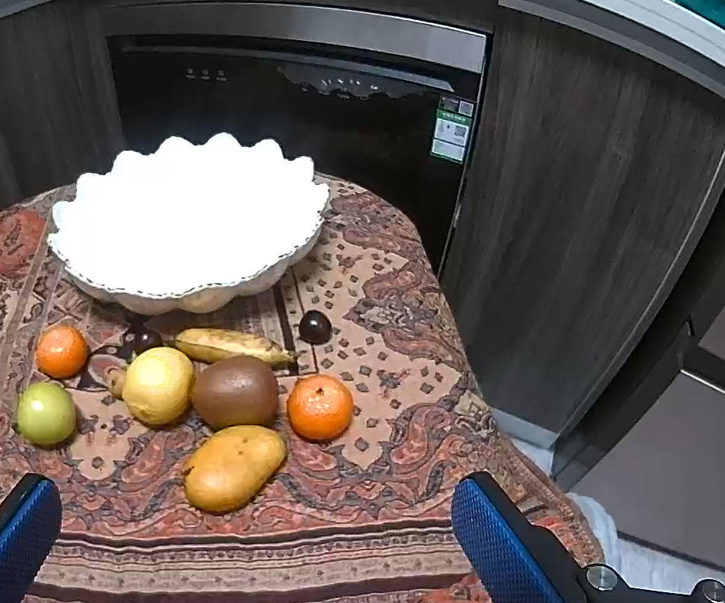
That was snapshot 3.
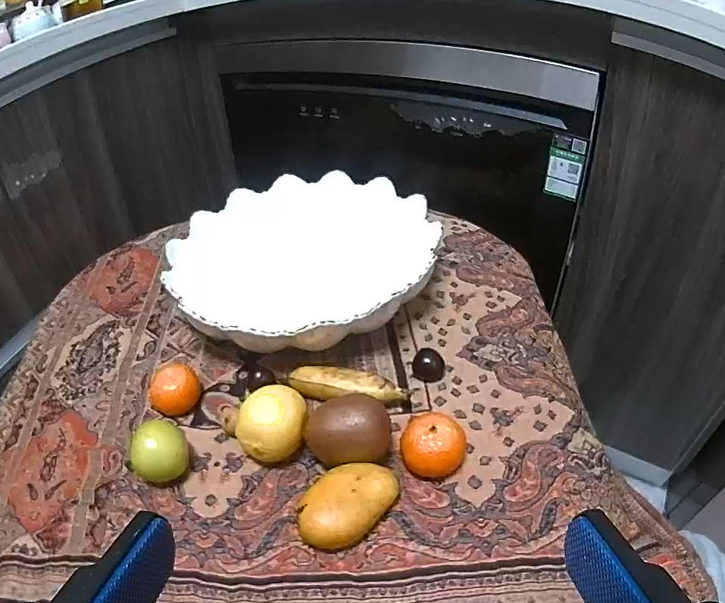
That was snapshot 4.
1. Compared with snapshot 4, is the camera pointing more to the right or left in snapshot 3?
right
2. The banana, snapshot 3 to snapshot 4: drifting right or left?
right
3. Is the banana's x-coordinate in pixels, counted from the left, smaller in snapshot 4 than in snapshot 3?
no
